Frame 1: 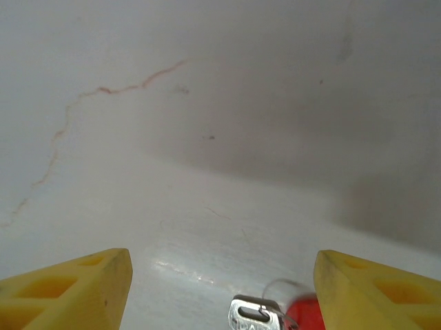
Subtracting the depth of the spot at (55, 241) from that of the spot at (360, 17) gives -7 cm.
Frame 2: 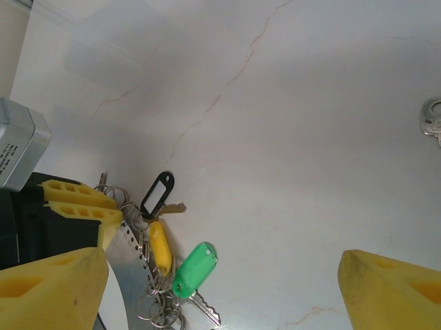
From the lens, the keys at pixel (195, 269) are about 20 cm away.
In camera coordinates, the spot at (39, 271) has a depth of 7 cm.
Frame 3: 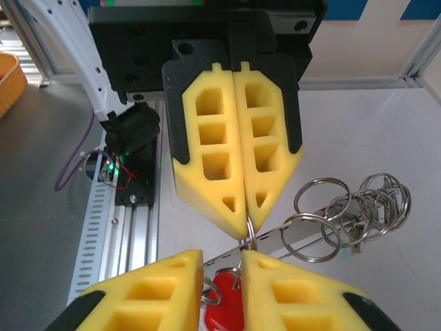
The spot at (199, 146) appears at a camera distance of 10 cm.
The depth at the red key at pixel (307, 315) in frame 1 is 11 cm.
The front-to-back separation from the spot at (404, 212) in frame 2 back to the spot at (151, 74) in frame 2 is 15 cm.
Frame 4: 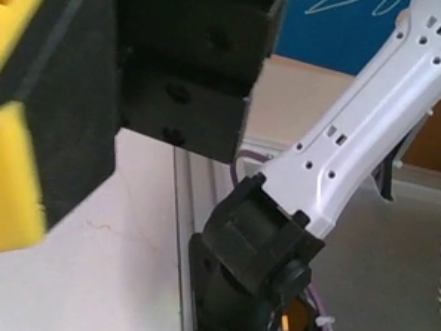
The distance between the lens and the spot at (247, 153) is 76 cm.
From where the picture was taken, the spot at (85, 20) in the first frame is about 13 cm away.
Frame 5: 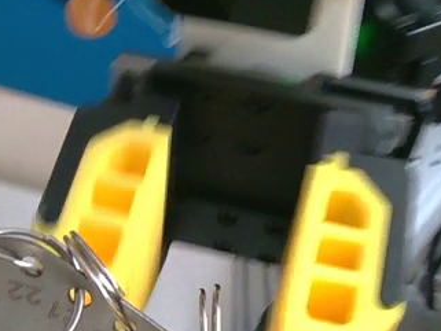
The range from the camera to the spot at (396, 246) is 13 cm.
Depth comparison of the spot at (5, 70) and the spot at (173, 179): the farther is the spot at (5, 70).
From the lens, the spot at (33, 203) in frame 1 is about 16 cm away.
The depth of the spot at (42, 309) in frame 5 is 11 cm.
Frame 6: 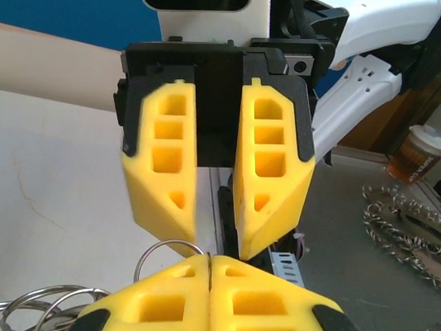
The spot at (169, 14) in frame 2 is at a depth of 29 cm.
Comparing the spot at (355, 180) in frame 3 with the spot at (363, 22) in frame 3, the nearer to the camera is the spot at (355, 180) in frame 3.
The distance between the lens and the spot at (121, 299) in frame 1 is 9 cm.
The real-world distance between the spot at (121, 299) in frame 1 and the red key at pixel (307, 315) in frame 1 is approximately 8 cm.
